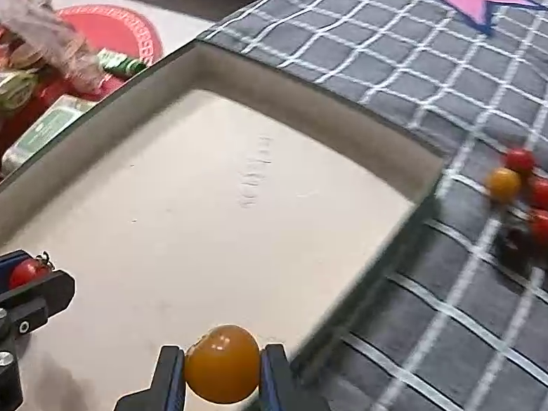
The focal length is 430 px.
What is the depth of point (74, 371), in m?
0.220
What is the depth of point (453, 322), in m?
0.197
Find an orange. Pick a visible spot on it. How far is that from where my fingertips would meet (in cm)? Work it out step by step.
Where the fingertips would meet: at (222, 371), depth ≈ 12.9 cm
Orange: at (223, 362), depth ≈ 10.9 cm
Forward = object depth − fingertip depth = 10.9 − 12.9 = -2.0 cm
Right of the fingertips ≈ 0.0 cm
Down from the fingertips ≈ -0.8 cm
Total distance = √(forward² + right² + down²) = √((-2.0)² + 0.0² + (-0.8)²) = 2.2 cm
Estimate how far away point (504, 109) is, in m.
0.261
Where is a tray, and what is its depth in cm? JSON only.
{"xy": [223, 188], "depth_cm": 26.3}
